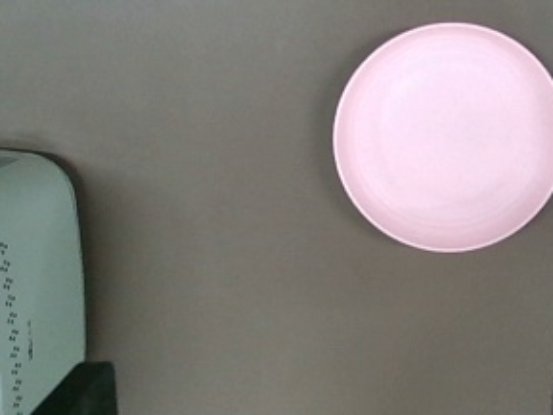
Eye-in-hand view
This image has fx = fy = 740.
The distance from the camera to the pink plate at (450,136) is 0.64 m.
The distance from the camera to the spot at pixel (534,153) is 0.62 m.
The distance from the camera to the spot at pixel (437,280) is 0.68 m.
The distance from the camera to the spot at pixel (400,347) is 0.70 m.
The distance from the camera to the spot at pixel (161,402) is 0.74 m.
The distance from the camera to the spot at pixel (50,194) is 0.65 m.
